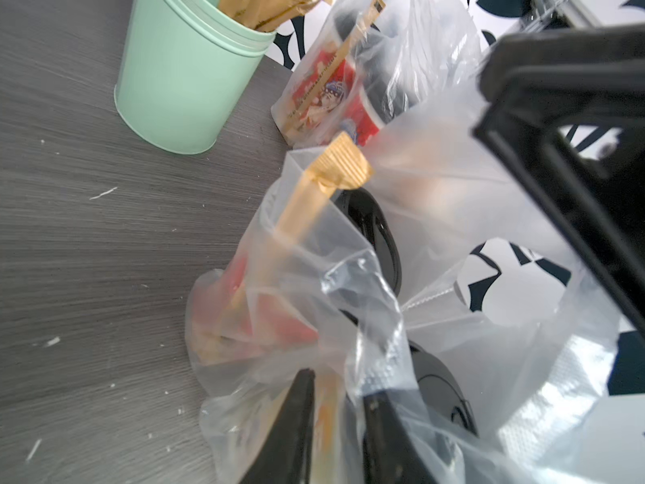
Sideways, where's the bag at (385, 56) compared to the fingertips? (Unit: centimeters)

5.7 centimeters to the right

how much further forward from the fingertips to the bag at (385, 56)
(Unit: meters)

0.274 meters

